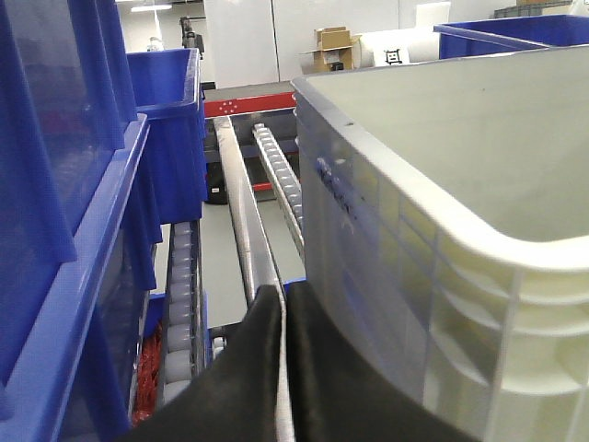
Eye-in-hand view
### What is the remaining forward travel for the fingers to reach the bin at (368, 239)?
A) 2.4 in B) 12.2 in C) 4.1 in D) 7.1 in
C

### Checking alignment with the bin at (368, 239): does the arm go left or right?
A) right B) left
A

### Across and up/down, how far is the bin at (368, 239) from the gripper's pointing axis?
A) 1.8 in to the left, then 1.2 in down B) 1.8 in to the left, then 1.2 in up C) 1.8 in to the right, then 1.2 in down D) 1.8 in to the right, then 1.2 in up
C

